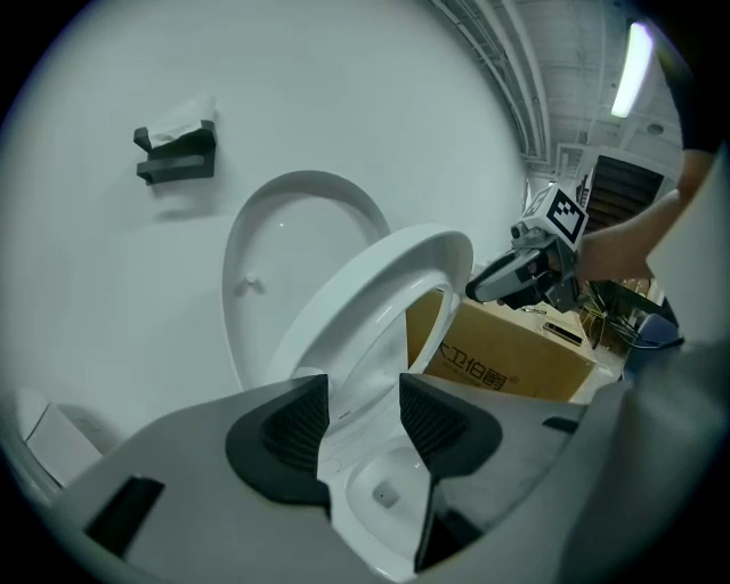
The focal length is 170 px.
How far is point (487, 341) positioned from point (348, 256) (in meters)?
0.598

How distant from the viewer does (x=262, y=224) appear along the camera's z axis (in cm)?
23.5

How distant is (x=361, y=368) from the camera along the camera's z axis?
427 millimetres

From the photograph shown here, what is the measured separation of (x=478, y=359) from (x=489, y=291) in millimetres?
565

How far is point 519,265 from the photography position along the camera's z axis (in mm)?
169

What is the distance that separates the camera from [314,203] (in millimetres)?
285

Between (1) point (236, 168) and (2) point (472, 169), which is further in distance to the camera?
(2) point (472, 169)

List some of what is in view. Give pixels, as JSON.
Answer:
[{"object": "black holder", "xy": [177, 154]}]

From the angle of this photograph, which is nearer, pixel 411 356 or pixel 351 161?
pixel 351 161

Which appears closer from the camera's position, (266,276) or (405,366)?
(266,276)

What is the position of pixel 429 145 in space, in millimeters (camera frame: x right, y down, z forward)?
(297, -679, 624)

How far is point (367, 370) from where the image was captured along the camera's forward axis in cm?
44.6

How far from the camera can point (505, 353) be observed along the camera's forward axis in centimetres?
50.3

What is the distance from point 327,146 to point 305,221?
12.83 inches

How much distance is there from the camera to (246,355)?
0.791 ft

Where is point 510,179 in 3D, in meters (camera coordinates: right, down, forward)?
(1.681, -1.305, 1.420)

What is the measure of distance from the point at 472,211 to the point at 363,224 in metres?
1.103

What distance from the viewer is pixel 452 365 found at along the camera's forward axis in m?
0.692
